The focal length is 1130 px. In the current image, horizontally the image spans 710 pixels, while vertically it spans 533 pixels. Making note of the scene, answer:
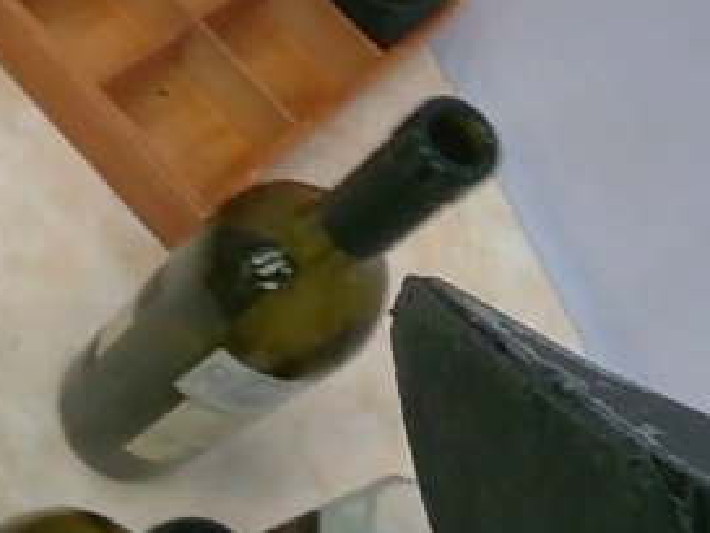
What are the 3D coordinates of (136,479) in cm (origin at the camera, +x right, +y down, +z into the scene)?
(-10.6, 10.3, 54.6)

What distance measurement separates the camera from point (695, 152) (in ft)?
2.190

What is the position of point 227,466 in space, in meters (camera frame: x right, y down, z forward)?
(-0.066, 0.101, 0.586)

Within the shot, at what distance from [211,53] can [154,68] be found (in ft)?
0.113

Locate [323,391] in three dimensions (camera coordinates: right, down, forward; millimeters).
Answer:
(-20, 67, 632)

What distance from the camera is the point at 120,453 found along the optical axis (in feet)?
1.700

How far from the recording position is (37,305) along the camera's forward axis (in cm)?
56.4

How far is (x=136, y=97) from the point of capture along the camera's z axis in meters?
0.639

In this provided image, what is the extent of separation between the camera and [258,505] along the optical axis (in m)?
0.586

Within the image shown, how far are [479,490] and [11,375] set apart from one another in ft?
1.491

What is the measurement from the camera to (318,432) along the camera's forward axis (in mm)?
621

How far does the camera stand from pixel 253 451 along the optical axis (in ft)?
1.956

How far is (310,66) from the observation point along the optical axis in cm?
70.8

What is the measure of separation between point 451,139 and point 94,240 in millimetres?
300

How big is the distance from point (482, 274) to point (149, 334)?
1.049 feet

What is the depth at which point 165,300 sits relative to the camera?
432mm

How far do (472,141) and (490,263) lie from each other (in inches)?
15.26

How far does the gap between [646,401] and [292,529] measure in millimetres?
342
